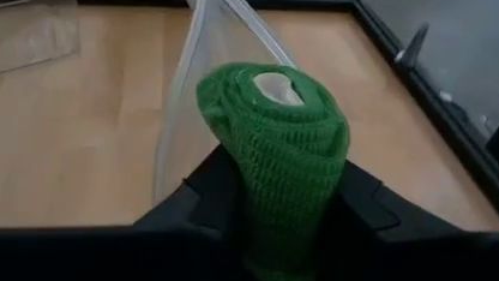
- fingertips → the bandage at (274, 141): 0.031 m
